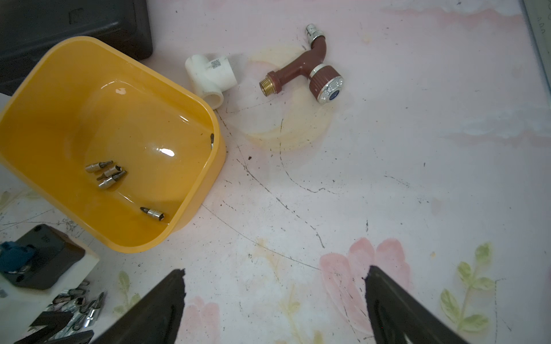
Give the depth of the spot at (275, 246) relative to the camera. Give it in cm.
The depth is 23.9 centimetres.
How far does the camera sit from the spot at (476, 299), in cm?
Somewhere near 21.5 centimetres.
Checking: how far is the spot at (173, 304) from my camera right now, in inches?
3.4 inches.
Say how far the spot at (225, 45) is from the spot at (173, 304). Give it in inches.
~12.2 inches
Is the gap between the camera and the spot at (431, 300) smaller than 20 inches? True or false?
true
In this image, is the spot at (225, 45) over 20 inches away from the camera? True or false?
false
